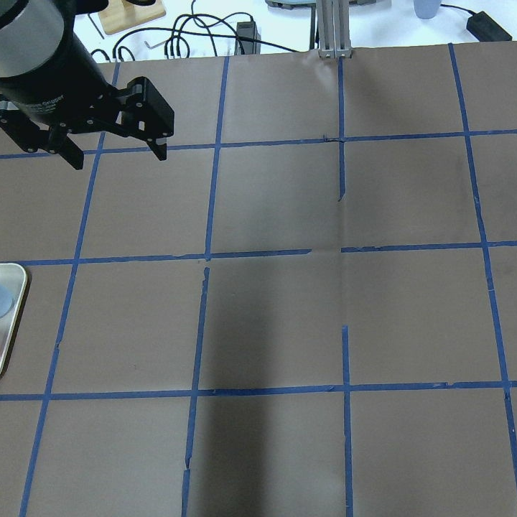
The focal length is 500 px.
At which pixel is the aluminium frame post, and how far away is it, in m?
(333, 16), 0.971 m
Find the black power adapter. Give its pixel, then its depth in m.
(483, 28), 1.155 m
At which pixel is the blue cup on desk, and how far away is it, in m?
(426, 9), 1.185 m
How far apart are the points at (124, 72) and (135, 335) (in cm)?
60.2
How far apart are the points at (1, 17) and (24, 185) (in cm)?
76.2
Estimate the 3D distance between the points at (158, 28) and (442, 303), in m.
0.978
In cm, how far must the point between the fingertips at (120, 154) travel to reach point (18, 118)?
10.3
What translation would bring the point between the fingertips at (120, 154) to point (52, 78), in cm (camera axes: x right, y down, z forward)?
1.6, -2.4, -16.1
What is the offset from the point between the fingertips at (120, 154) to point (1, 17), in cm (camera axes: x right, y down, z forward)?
1.2, -4.6, -21.3
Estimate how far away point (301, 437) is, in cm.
75.8
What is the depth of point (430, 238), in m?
0.880
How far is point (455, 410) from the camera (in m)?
0.765
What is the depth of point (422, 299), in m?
0.837
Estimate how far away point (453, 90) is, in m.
1.014
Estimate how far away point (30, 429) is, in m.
0.784
